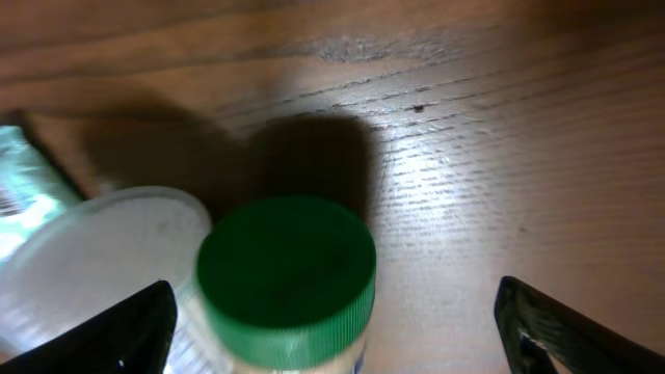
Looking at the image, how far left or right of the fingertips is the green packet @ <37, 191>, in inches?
left: 5.6
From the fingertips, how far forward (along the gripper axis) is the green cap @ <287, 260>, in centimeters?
2.5
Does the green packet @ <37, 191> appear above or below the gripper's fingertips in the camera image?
above
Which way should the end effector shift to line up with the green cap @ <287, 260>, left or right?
left
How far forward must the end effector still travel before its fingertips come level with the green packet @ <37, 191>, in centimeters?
7.3
